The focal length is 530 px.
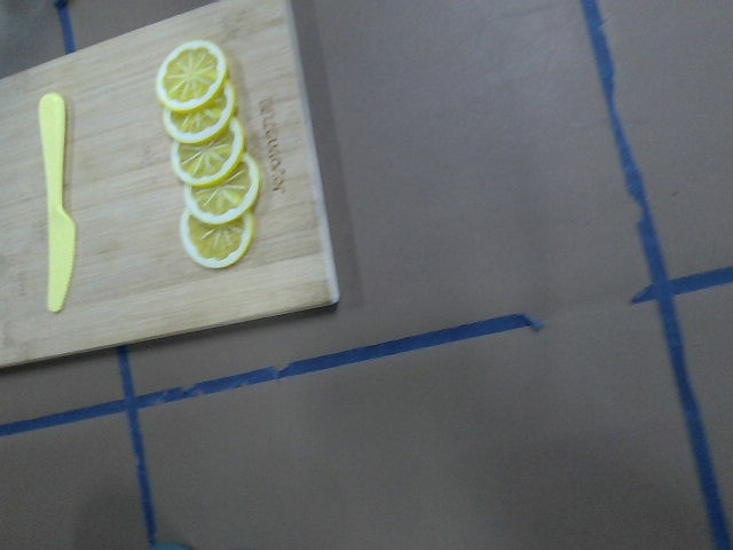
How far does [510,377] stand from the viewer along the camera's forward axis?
0.357 meters

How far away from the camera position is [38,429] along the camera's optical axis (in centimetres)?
44.3

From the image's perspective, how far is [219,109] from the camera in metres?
0.390

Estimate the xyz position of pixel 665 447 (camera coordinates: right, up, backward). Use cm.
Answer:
(18.8, -11.0, -33.3)

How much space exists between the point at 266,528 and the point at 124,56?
1.252ft

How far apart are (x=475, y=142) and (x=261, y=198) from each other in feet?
0.519

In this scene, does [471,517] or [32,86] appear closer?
[471,517]

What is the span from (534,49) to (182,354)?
0.342m

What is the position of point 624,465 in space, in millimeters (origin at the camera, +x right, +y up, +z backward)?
(164, -123, -338)

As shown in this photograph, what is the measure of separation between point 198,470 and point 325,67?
32.2 centimetres

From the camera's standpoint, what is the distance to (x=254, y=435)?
398 millimetres

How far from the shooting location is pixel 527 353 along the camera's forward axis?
355 mm

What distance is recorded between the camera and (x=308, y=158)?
0.381 m

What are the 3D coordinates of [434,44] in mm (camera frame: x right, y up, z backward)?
(48, 164, -380)

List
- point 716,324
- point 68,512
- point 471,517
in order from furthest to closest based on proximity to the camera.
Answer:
point 68,512, point 471,517, point 716,324

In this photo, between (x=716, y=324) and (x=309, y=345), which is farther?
(x=309, y=345)

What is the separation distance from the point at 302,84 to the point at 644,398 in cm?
32.0

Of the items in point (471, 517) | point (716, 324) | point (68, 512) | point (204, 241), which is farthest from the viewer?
point (68, 512)

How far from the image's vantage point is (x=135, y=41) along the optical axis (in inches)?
16.47

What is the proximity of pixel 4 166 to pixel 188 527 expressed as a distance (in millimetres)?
335

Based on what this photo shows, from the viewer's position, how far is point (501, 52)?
0.368m

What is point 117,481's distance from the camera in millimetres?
423

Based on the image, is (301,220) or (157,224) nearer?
(301,220)
